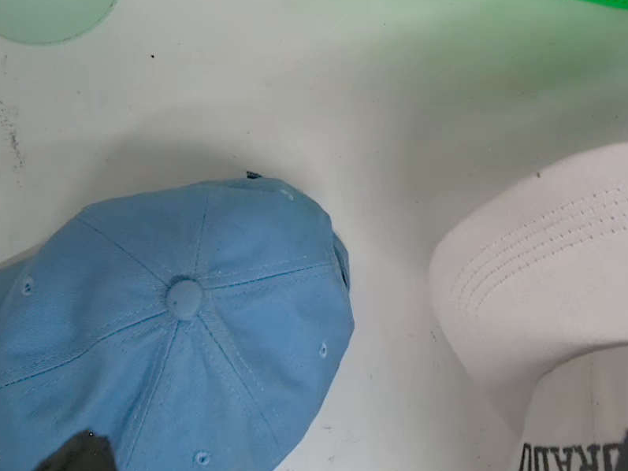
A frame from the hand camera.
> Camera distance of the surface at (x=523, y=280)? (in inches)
8.1
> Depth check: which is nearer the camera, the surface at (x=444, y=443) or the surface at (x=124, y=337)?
surface at (x=124, y=337)
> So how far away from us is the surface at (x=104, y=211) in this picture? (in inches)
10.5
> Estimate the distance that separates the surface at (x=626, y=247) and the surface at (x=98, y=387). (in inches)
8.7
